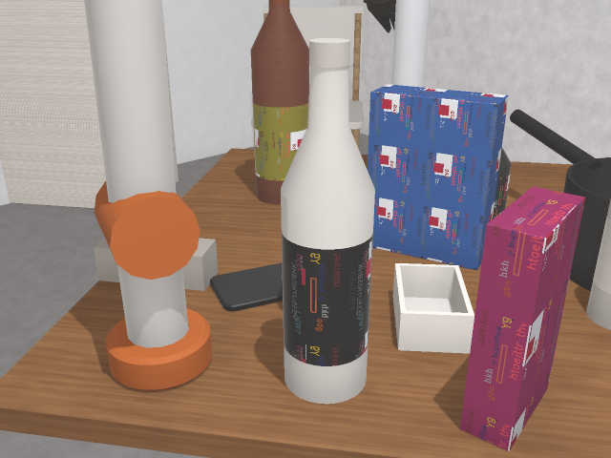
### For the log: distance between the tray seen at x=433, y=297 and the box seen at x=434, y=171?
Somewhere around 155 mm.

### the depth at the box seen at x=434, y=171?
It's about 734 mm away.

### Can you tell how far the tray seen at x=433, y=297 is from the camera?
About 688 mm.

### From the bottle seen at x=278, y=98, how far is the surface at x=390, y=173?
Best guess: 231 mm.

### please estimate depth for the bottle seen at x=278, y=98
That's 892 mm.

### What depth does the camera see the surface at x=96, y=284 at?
Its depth is about 725 mm.

